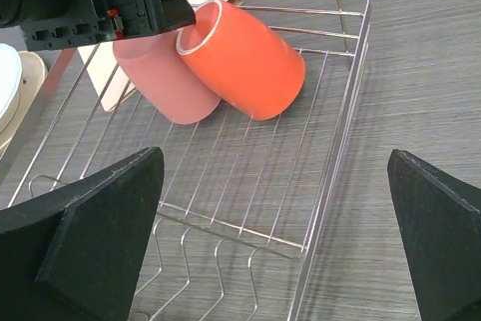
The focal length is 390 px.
Cutting the photo along a vertical line between the pink cup @ (150, 61) and the orange cup @ (238, 56), which half, left or right, would the pink cup @ (150, 61) end up in?
left
Which way do you tap the orange cup @ (238, 56), right or left in this view, to open the gap between it and the pink cup @ (150, 61)?
right
